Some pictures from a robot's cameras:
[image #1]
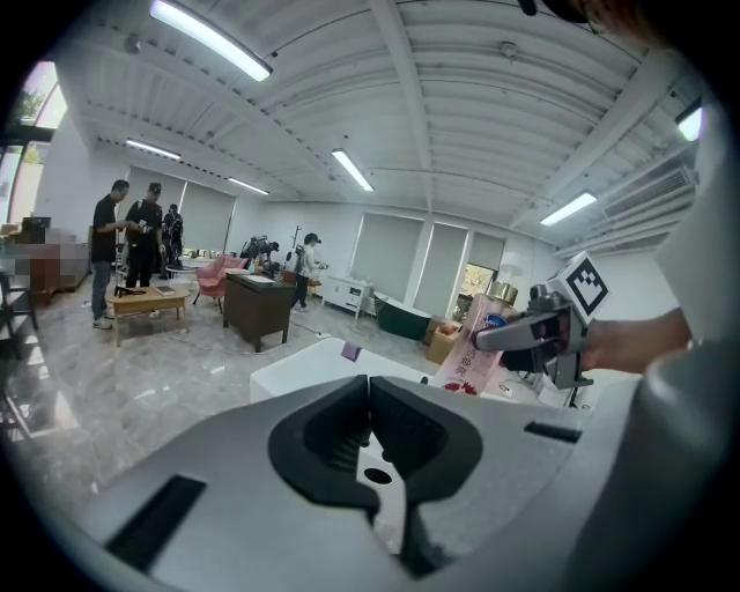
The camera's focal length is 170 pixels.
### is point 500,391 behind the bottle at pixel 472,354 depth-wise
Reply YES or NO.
YES

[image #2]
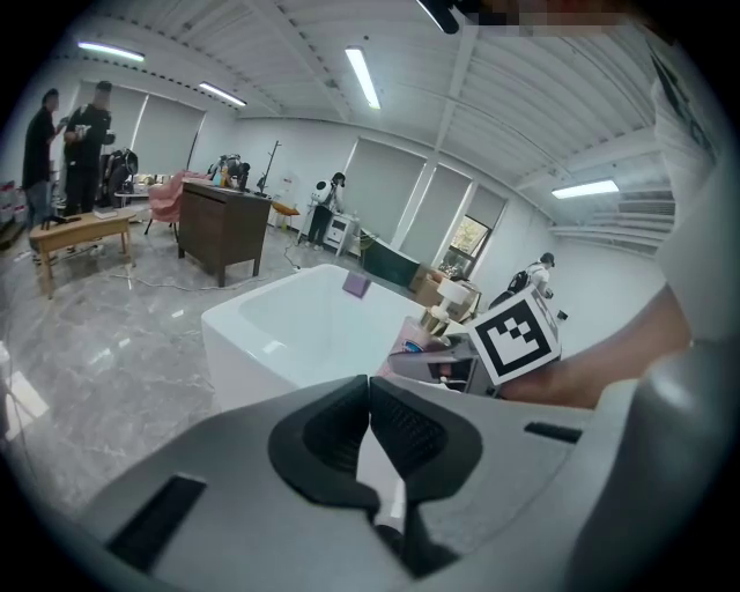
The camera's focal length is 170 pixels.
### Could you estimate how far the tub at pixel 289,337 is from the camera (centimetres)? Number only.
64

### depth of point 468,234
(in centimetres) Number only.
353

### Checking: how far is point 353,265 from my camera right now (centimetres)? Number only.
331

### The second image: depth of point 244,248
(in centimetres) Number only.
131

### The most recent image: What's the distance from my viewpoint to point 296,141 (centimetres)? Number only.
334

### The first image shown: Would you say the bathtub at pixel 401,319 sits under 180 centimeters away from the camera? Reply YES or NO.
NO

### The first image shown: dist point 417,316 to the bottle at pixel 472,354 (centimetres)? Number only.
339

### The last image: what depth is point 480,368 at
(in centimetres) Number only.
15

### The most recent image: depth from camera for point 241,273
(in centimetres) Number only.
154

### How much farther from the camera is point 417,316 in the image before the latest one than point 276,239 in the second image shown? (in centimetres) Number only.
48

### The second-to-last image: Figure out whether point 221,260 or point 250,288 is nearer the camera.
point 250,288

